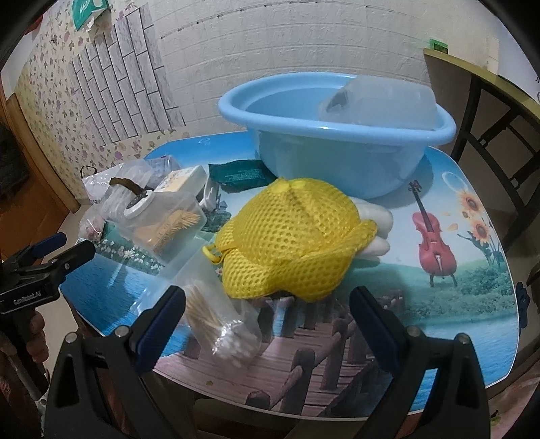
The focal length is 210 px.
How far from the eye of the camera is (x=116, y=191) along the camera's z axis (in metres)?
0.19

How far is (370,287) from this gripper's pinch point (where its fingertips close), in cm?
7.6

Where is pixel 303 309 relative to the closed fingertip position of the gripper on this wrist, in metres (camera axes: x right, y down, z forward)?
(0.024, 0.021, 0.007)

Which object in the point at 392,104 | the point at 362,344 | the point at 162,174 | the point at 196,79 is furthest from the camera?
the point at 196,79

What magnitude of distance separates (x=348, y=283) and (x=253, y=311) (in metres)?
0.07

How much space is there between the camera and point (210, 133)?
75.6 centimetres

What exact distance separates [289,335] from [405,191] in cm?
19.6

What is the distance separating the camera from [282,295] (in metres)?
0.14

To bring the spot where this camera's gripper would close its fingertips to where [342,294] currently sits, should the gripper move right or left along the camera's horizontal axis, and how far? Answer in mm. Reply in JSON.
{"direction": "right", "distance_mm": 53}

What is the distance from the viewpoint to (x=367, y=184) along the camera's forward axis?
16.1 centimetres

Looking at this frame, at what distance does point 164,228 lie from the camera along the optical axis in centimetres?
17.2

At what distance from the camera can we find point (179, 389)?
0.10 metres

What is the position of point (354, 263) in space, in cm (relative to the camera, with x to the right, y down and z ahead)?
(6.8, 2.8, 15.3)

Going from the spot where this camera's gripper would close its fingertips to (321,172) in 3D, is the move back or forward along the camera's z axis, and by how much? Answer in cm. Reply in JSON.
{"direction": "forward", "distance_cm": 2.9}

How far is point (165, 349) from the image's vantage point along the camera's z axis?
0.12 m

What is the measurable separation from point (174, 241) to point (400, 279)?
0.640 ft

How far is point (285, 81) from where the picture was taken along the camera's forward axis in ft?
0.83

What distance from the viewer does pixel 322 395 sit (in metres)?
0.10

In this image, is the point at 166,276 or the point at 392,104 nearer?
the point at 392,104

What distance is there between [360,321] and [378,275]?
0.222 feet

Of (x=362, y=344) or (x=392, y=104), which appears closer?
(x=392, y=104)

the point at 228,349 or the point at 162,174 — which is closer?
the point at 228,349

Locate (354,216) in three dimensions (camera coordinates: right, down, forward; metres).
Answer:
(0.051, -0.006, 0.115)

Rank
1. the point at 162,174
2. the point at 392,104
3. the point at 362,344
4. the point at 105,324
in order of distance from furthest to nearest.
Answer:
1. the point at 162,174
2. the point at 105,324
3. the point at 362,344
4. the point at 392,104

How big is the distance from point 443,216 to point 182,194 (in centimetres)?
27.8

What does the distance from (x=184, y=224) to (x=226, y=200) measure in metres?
0.06

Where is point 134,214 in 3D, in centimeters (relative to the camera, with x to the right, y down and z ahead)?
(-12.6, -1.3, 16.5)
